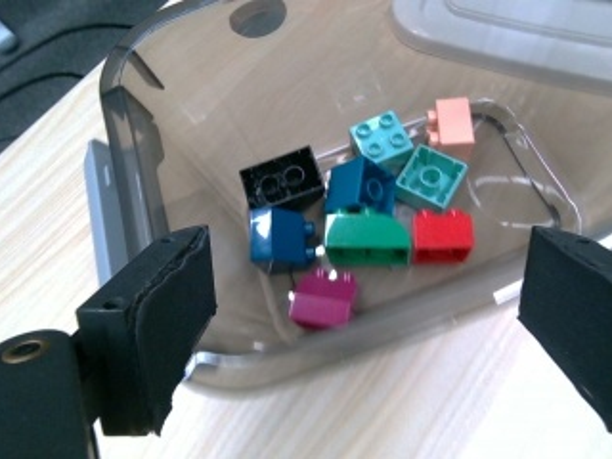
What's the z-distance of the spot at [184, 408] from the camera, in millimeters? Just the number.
248
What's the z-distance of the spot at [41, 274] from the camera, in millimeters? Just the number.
299
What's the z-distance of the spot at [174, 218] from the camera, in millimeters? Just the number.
175
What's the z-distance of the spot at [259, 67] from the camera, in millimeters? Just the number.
332
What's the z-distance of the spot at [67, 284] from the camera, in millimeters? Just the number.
292
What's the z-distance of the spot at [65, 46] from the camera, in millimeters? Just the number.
1318
